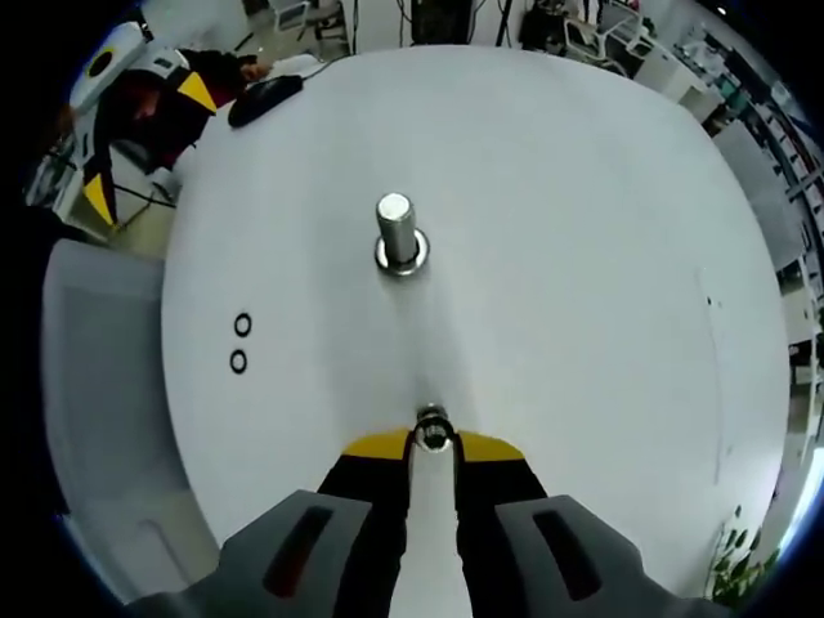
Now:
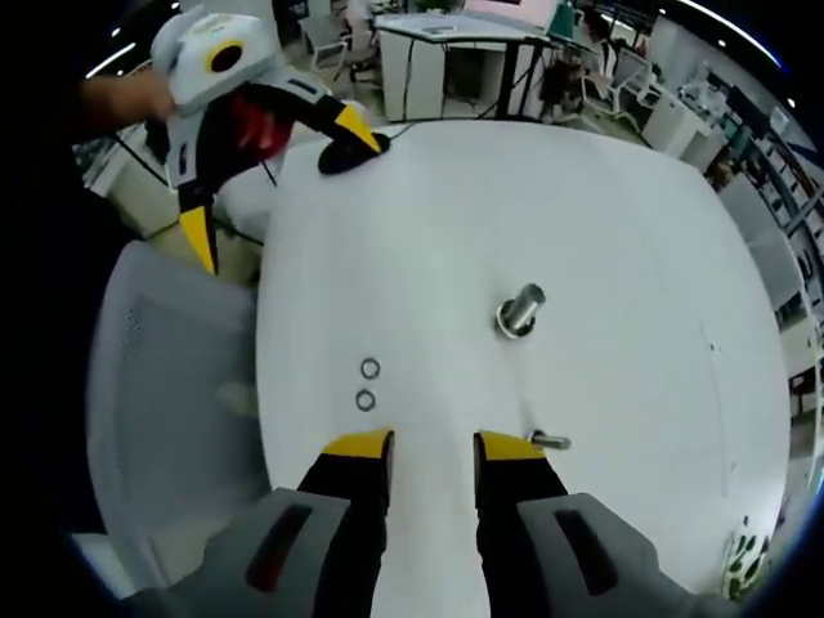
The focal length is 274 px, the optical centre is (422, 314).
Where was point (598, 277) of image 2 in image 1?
[546, 199]
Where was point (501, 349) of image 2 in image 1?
[389, 294]
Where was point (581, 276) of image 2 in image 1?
[520, 196]
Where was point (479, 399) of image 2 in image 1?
[359, 360]
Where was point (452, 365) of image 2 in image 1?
[327, 316]
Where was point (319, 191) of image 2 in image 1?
[228, 144]
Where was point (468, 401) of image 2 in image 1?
[344, 362]
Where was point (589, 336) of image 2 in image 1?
[527, 275]
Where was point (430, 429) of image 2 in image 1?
[303, 396]
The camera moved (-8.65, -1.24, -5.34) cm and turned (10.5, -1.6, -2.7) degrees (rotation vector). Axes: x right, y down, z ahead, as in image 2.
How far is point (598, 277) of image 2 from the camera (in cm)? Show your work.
Match in image 1: (546, 199)
Lens distortion: too large to triangulate
Depth ~ 26.5 cm
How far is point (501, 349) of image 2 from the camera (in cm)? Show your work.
Match in image 1: (389, 294)
Lens distortion: small
Without the rotation = (389, 294) rotated by (-10.5, 1.6, 2.7) degrees = (396, 343)
Parallax in x = 396 - 501 = -105 px
Pixels from centre = 396 - 422 = -26 px
Depth = (focal length * move right - pixels from centre * move ahead) / parallax = (274 * (-8.65) - (-26) * (-5.34)) / (-105) = (-2370.1 - 138.84) / (-105) = -2508.94 / (-105) = 23.9 cm
